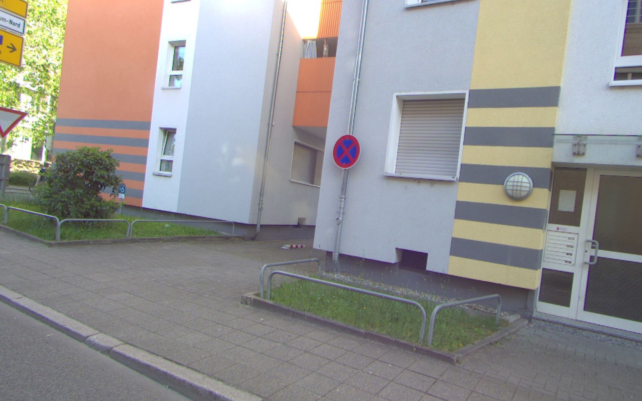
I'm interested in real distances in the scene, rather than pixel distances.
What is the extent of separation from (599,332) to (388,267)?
3172 millimetres

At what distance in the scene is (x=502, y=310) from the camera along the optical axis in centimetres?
550

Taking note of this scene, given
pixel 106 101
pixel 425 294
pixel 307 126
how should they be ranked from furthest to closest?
pixel 106 101, pixel 307 126, pixel 425 294

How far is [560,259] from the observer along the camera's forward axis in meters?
5.69

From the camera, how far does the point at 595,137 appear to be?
5.25 meters

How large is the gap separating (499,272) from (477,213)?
0.91 m

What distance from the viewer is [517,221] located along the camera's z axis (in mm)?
5638

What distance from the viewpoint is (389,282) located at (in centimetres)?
688

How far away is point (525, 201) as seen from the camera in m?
5.64

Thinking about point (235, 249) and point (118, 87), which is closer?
point (235, 249)

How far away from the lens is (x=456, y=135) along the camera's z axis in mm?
6552

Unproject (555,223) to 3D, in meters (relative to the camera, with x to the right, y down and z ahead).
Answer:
(3.49, 0.32, 5.78)

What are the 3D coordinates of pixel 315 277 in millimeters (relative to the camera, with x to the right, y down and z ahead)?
(-80, 1213, 6612)

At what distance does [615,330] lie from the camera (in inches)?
204

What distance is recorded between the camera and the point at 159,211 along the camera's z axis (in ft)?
46.2

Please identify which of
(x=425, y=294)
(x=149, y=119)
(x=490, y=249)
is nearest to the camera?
(x=490, y=249)

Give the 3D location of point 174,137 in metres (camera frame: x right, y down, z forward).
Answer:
(-4.99, -2.05, 14.38)

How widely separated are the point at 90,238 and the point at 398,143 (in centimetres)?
679

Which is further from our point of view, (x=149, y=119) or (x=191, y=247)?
(x=149, y=119)

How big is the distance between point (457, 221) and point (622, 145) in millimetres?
2338

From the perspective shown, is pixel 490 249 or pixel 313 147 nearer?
pixel 490 249

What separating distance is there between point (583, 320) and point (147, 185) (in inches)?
518

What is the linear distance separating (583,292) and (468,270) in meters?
1.60
